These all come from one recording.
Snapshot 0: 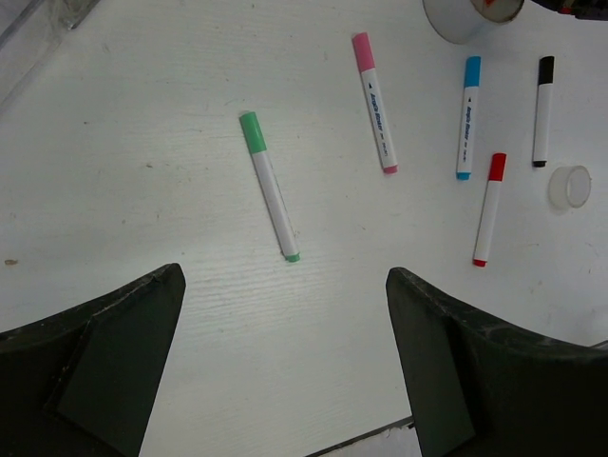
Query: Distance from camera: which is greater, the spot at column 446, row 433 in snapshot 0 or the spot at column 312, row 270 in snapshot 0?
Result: The spot at column 312, row 270 in snapshot 0
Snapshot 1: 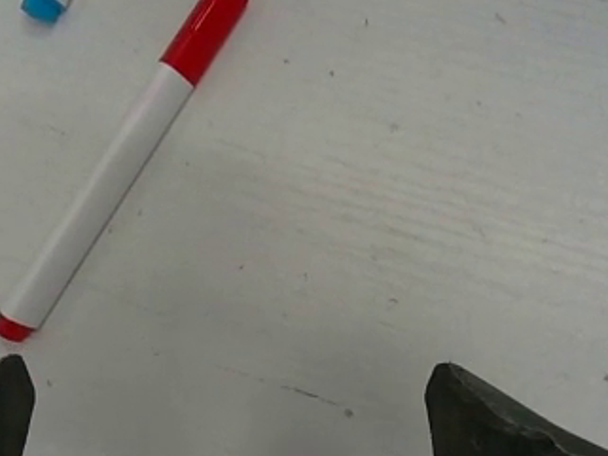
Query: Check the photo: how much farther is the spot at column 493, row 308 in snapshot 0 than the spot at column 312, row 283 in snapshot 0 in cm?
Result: 9.4 centimeters
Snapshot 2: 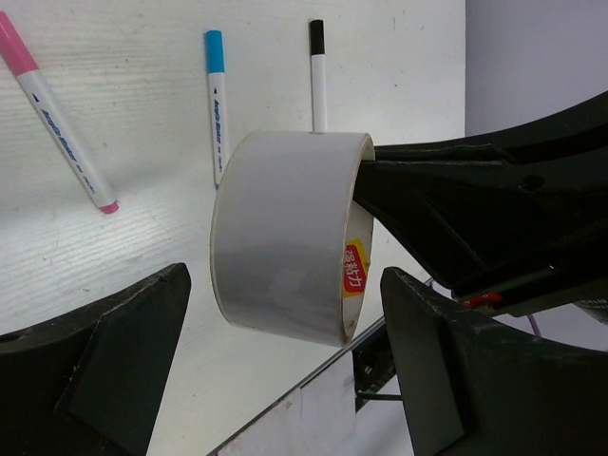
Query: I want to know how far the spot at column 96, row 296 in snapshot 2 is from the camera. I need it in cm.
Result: 26.0 centimeters
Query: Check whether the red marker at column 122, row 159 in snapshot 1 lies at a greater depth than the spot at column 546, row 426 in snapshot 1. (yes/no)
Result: Yes
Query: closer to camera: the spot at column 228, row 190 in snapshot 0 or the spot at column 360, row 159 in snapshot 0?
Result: The spot at column 228, row 190 in snapshot 0
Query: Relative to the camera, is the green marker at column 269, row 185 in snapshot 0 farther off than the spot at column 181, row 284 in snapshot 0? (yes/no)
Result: Yes
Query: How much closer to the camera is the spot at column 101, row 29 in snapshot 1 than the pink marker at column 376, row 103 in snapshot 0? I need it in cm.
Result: 10.1 centimeters
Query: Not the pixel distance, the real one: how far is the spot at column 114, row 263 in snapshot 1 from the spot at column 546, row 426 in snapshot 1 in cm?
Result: 14.5 centimeters
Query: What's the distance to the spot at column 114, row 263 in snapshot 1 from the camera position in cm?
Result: 21.9 centimeters
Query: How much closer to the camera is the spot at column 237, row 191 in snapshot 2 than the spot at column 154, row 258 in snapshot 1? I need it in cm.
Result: 9.1 centimeters
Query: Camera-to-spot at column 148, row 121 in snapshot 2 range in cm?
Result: 26.4 centimeters
